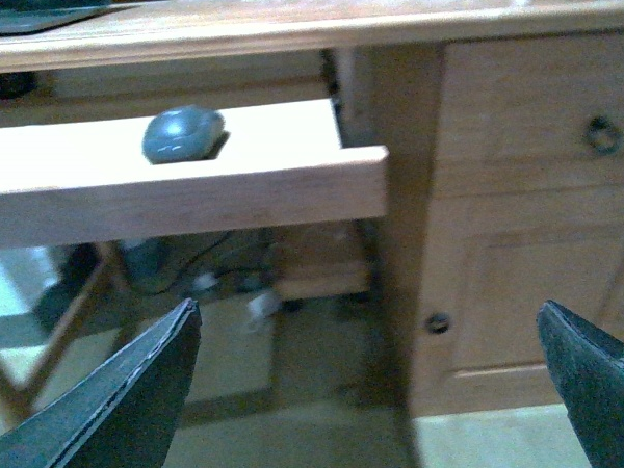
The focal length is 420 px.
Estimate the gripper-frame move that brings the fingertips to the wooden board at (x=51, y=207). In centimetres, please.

It's 19.4cm left, 5.7cm down and 16.3cm forward in the gripper's frame.

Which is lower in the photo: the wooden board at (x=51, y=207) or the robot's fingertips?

The robot's fingertips are lower in the photo.

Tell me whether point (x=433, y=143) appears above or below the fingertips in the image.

Point (x=433, y=143) appears above the fingertips in the image.

